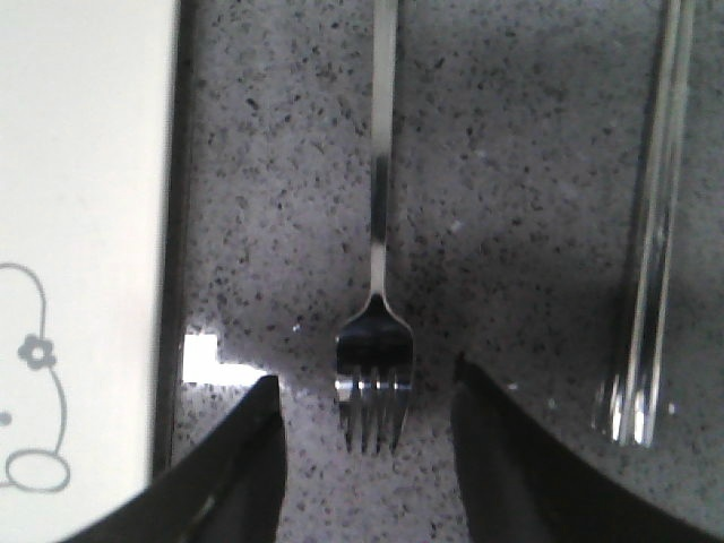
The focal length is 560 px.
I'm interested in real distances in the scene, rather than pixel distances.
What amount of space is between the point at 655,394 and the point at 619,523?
0.139 m

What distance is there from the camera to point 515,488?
0.075 metres

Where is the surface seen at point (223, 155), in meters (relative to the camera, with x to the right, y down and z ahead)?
(-0.044, -0.033, 0.180)

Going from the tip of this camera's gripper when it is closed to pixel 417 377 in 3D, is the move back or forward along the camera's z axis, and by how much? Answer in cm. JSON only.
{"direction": "forward", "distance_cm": 6.7}

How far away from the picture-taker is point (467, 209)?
0.182m

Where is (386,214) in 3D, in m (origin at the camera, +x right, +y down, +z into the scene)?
(0.009, -0.014, 0.179)

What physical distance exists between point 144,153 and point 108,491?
0.358 feet

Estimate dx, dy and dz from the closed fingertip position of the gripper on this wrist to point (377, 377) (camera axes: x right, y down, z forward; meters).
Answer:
(0.003, 0.005, 0.056)

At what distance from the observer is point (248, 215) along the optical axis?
0.181 m

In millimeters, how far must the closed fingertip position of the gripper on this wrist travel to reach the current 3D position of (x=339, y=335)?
56

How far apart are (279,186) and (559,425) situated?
0.397 ft

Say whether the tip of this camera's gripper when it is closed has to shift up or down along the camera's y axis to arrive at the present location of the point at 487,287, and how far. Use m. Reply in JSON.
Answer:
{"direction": "up", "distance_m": 0.022}

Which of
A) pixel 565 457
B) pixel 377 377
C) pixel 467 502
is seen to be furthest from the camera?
pixel 377 377

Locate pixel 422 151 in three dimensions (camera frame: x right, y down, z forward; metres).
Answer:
(0.021, -0.035, 0.181)

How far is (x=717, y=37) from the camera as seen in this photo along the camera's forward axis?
18.1 centimetres

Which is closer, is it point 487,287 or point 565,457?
point 565,457

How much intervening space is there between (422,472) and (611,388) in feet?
0.223

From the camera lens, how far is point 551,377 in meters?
0.184

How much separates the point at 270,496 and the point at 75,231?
12.0cm

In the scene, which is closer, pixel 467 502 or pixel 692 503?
pixel 467 502

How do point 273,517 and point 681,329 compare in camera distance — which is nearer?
point 273,517

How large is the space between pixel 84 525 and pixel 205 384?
60 millimetres

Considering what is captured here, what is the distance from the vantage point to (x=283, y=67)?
0.180 m

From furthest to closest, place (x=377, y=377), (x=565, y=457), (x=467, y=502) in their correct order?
(x=377, y=377), (x=467, y=502), (x=565, y=457)

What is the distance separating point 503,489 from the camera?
8.1 cm

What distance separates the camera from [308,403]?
0.184 m

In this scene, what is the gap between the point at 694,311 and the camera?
0.603ft
